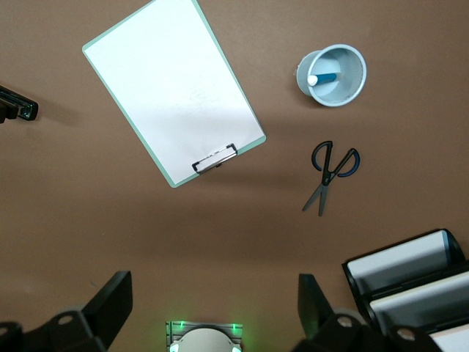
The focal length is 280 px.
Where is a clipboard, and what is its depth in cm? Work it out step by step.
Position in the image: (160, 62)
Endpoints: (132, 15), (226, 159)
Size in the image = √((226 - 132)² + (159 - 15)²) = 172 px
Physical size ≈ 30.4 cm
Distance from the camera = focal length · physical size / size in the image = 280 · 30.4 / 172 = 49.5 cm
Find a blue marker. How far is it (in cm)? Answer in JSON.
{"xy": [315, 80], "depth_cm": 41.1}
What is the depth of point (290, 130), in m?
0.553
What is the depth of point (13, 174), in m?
0.588
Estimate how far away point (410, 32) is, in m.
0.494
